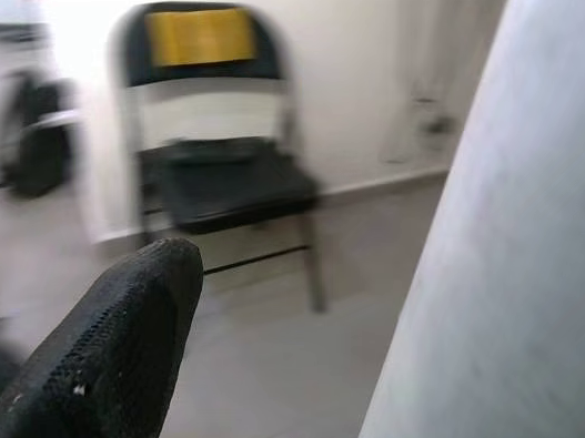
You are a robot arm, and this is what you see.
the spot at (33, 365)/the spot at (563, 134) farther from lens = the spot at (563, 134)
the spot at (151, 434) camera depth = 7.8 cm
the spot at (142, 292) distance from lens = 7.6 cm
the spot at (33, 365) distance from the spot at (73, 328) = 0.7 cm
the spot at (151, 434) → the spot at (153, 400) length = 0.6 cm
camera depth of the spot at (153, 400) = 7.7 cm
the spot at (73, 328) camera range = 7.0 cm
